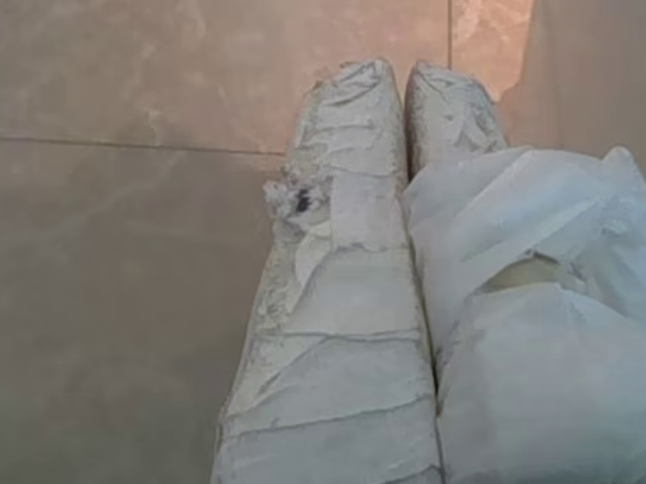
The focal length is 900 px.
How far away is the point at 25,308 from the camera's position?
89.1 cm

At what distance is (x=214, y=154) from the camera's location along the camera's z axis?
1.01m

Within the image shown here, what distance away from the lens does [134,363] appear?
2.794 ft

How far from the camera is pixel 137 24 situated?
3.775 feet

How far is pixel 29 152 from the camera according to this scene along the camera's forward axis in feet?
3.34

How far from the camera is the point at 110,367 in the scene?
850 millimetres

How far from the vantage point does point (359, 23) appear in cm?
114.5

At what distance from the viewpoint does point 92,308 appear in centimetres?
88.9

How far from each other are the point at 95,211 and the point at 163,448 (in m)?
0.29

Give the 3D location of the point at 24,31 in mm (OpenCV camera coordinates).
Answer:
(-390, -275, 1147)

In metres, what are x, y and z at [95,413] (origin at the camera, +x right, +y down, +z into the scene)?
(-0.203, 0.150, 0.821)

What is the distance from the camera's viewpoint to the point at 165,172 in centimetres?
99.5

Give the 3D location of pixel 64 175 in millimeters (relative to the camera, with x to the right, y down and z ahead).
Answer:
(-288, -76, 995)
